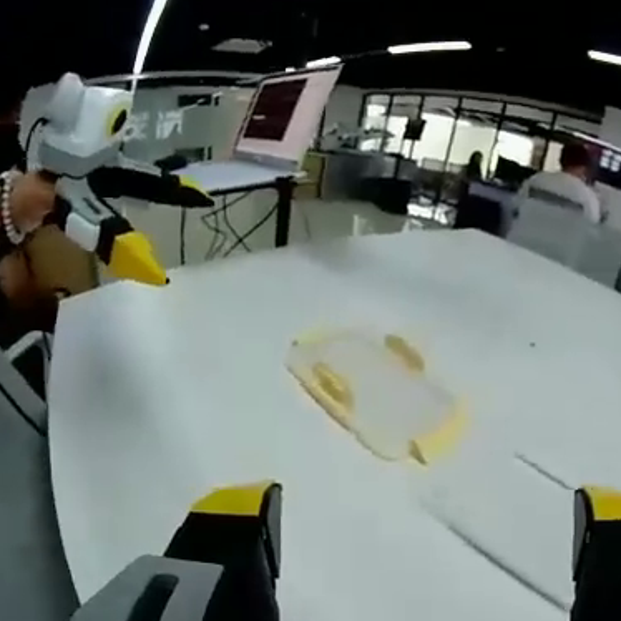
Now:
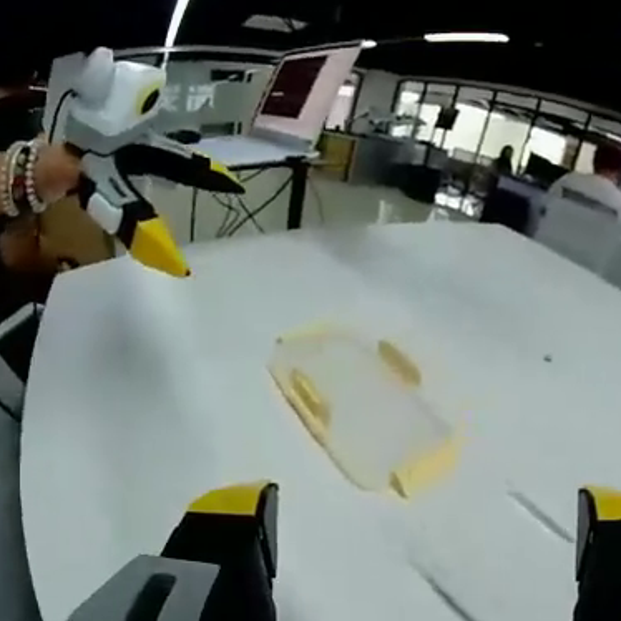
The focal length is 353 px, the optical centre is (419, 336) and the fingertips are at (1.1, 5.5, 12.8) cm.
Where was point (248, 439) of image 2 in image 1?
[276, 427]
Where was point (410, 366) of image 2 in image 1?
[415, 355]
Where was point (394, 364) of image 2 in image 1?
[401, 354]
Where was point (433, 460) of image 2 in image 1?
[444, 432]
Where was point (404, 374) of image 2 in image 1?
[409, 362]
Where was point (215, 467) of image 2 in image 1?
[243, 455]
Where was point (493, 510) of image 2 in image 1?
[504, 471]
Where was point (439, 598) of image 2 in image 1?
[460, 541]
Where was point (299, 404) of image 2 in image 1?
[321, 394]
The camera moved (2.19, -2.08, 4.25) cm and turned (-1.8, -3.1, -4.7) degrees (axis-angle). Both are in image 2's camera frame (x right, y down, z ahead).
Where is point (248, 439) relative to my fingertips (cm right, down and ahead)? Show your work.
In image 1: (276, 427)
Lens distortion: too large to triangulate
Depth ≈ 24.6 cm
Right of the camera ≈ -13.5 cm
Down from the camera ≈ 8.1 cm
From the fingertips = (right, down, depth) − fingertips = (-13.5, 8.1, 24.6) − (1.1, 5.5, 12.8) = (-14.6, 2.6, 11.8) cm
Would the fingertips close on that exact spot? no
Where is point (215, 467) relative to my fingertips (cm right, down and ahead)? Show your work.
In image 1: (243, 455)
Lens distortion: too large to triangulate
Depth ≈ 21.5 cm
Right of the camera ≈ -15.1 cm
Down from the camera ≈ 9.7 cm
From the fingertips = (right, down, depth) − fingertips = (-15.1, 9.7, 21.5) − (1.1, 5.5, 12.8) = (-16.2, 4.2, 8.7) cm
Would the fingertips close on that exact spot? no
